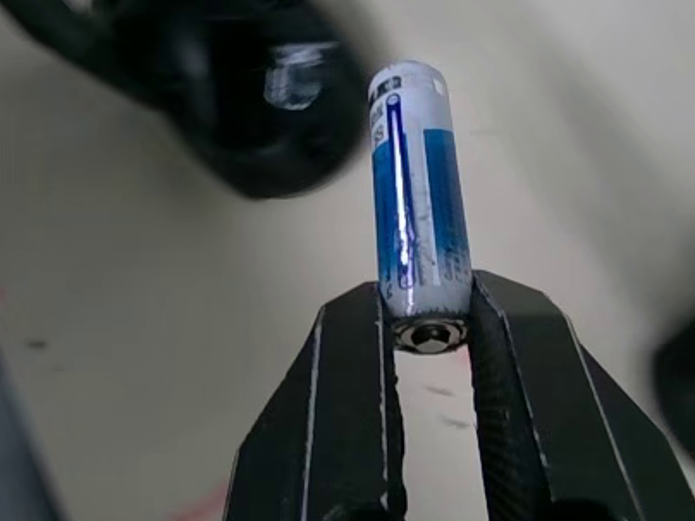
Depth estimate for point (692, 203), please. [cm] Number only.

19.3

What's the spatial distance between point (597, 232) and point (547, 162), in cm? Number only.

2.6

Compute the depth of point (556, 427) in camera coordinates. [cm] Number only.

6.4

